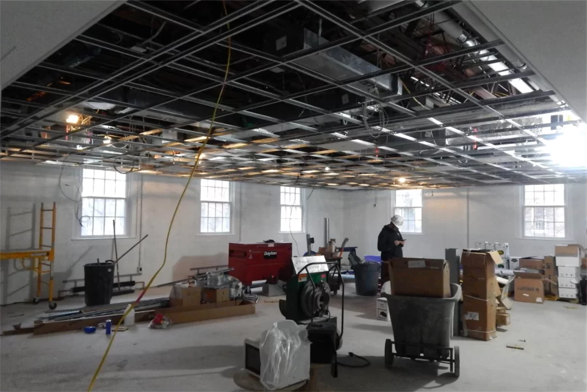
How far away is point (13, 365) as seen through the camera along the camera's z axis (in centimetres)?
396

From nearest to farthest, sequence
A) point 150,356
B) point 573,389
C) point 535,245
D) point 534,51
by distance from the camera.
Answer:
point 534,51, point 573,389, point 150,356, point 535,245

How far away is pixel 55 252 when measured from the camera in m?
7.23

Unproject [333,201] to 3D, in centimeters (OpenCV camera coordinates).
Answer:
(125, 17, 1243)

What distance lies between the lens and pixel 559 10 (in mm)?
1741

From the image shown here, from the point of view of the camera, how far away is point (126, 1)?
188 cm

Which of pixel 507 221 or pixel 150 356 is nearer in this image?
pixel 150 356

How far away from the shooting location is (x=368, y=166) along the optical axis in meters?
7.14

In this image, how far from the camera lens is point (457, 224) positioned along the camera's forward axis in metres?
10.5

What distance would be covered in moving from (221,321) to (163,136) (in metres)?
2.79

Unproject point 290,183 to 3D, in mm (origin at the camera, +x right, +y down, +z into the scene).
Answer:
(-76, -313, 10312)

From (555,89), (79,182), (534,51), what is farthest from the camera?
(79,182)

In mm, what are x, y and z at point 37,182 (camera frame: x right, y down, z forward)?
(-4583, -239, 7113)

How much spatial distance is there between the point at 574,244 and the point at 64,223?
9.73 meters

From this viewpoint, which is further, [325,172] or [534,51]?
[325,172]

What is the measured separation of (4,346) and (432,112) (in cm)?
525

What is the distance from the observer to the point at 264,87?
3.42 metres

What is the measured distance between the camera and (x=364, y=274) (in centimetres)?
785

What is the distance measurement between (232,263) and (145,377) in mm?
4435

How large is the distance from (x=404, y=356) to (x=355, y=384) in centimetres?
64

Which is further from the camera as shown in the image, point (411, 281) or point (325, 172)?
point (325, 172)

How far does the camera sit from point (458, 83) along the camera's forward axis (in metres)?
2.93

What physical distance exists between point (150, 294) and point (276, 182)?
399cm
